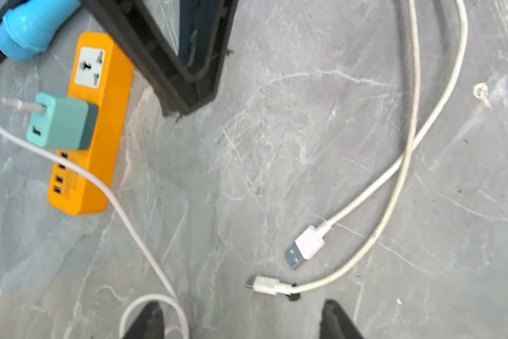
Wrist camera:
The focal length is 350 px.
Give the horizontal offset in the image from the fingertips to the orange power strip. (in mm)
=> left by 128
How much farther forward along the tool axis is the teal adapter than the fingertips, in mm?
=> 192
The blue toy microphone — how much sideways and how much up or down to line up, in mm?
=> left by 226, up by 5
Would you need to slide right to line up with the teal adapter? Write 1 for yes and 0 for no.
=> 0
